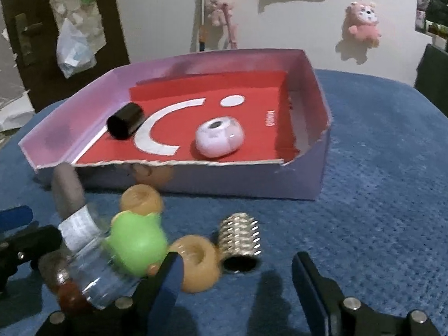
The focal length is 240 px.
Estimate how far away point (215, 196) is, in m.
0.194
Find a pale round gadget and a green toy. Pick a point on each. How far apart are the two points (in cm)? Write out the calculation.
Pale round gadget: pixel (219, 136), depth ~ 21.0 cm
Green toy: pixel (137, 243), depth ~ 13.4 cm
Gap across the image ~ 9.3 cm
Depth gap = 21.0 - 13.4 = 7.6 cm
Total distance = sqrt(gap across the image**2 + depth gap**2) = sqrt(9.3**2 + 7.6**2) = 12.0 cm
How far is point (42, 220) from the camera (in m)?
0.194
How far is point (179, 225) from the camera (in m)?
0.176
